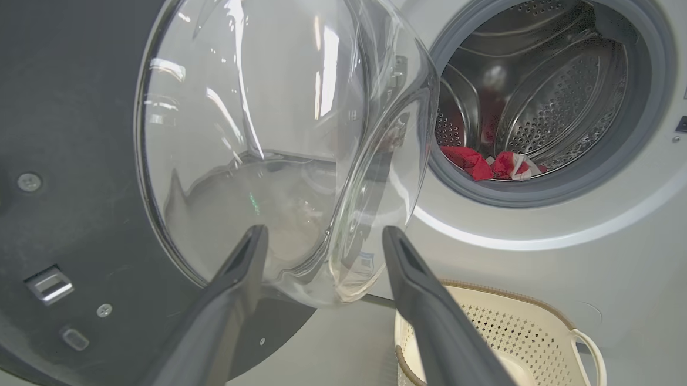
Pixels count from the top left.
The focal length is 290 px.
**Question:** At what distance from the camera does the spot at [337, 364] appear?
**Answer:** around 52.7cm

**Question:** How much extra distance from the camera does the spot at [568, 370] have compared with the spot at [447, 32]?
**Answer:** around 5.8cm

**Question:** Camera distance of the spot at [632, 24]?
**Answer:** around 32.0cm

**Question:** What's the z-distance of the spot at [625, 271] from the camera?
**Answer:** around 44.9cm

